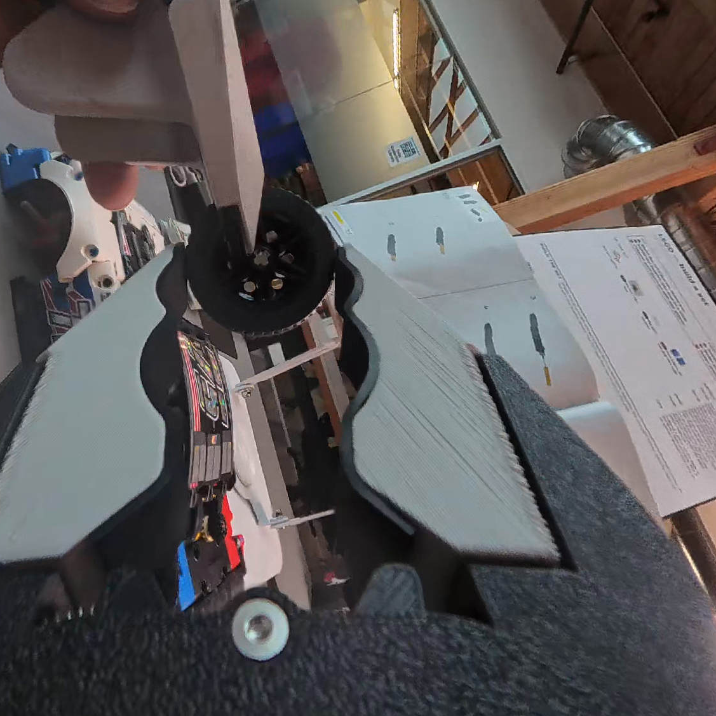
Next, the distance between the point at 291,626 and the point at 391,514. I need it in centimeters. Answer: As the crow flies, the point at 291,626 to the point at 391,514 is 2.1 centimeters.
Can you estimate how far the point at 222,428 is from the point at 517,448 in centimeters? Answer: distance from the point at 517,448 to the point at 222,428 is roughly 24.2 centimeters
How far off is the point at 222,428 from whoever took this picture in centimeters? Answer: From the viewpoint of this photo, the point at 222,428 is 30.0 centimeters away.
camera to the point at 291,626 distance pls
I need it in centimeters. Answer: Along the camera's viewing axis, the point at 291,626 is 5.5 centimeters out.
Estimate depth: the point at 211,330. I need it in centimeters. Answer: The distance between the lens and the point at 211,330 is 56.9 centimeters.
